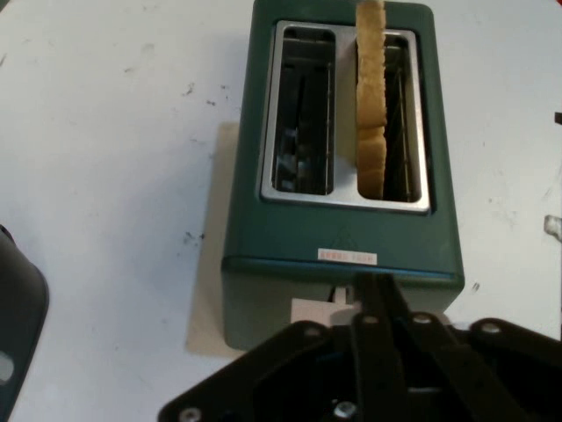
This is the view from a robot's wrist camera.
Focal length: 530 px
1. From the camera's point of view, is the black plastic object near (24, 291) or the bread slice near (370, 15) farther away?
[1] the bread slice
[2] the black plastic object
2
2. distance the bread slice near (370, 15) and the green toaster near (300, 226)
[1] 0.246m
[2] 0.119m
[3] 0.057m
2
